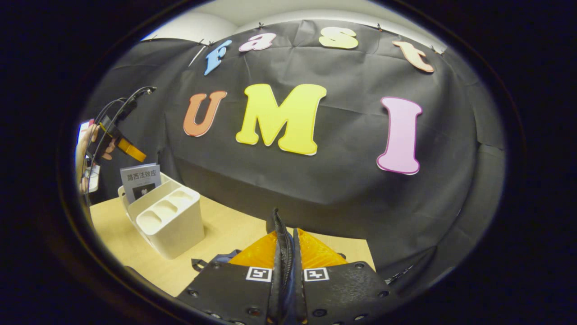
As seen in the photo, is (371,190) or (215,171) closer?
(371,190)

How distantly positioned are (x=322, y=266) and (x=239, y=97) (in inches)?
28.91

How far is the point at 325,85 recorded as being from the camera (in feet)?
1.460

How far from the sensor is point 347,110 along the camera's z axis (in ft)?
1.421

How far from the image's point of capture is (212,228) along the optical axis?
493 mm

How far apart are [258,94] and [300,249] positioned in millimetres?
649

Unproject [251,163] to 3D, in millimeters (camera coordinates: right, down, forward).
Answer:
(-140, -60, 585)

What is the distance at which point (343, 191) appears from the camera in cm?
47.9

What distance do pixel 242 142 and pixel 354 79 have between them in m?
0.544

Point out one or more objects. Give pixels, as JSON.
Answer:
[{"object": "bookshelf", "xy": [169, 217]}]

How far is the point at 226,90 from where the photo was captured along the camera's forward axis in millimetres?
598

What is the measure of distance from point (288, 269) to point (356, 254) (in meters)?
0.546

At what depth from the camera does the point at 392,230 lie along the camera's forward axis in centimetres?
45.6

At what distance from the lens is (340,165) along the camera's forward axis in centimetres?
46.7

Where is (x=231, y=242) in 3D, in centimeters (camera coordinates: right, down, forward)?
(-19.1, 25.9, 44.5)

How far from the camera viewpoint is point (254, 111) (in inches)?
21.82

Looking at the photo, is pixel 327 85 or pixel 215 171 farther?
pixel 215 171

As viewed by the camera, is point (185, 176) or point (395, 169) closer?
point (395, 169)
